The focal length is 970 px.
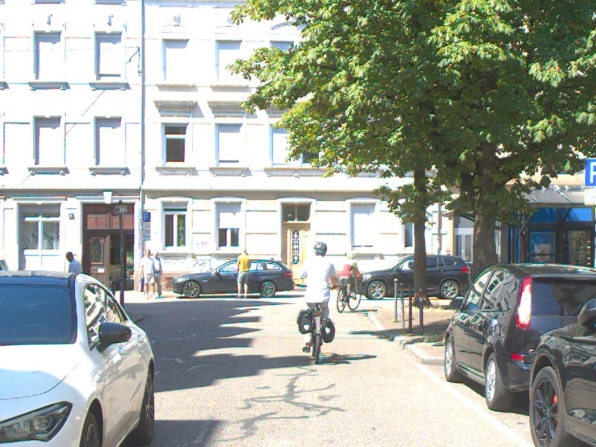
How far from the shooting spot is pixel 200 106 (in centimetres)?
4369

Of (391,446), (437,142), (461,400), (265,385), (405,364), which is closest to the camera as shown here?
(391,446)

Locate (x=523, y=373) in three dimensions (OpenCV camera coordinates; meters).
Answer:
(2.39, 1.51, 10.15)

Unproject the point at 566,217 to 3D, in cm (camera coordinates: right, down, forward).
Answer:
(685, -15, 2446)

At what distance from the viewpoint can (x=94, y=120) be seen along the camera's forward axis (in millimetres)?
43603

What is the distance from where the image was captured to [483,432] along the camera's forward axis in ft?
29.7

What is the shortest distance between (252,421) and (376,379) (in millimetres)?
4116

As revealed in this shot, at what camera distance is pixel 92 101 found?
43.6 m

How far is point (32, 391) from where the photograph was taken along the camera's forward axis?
515cm

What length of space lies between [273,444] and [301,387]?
4.10 metres

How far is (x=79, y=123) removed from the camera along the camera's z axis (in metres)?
43.6

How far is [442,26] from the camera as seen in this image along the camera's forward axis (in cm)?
1514

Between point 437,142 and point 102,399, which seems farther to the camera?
point 437,142

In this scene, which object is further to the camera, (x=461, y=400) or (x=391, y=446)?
(x=461, y=400)

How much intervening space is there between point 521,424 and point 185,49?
36356 mm

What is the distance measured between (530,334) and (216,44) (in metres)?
35.4

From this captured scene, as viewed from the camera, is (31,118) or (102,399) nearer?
(102,399)

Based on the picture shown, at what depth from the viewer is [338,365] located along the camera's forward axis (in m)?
14.9

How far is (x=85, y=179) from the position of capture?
1712 inches

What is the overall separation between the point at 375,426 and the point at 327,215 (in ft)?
113

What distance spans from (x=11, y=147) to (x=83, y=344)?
39.3 m

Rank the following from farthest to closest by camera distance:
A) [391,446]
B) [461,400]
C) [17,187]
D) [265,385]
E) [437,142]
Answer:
[17,187] → [437,142] → [265,385] → [461,400] → [391,446]

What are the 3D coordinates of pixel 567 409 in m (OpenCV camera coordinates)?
(2.15, 1.41, 7.61)
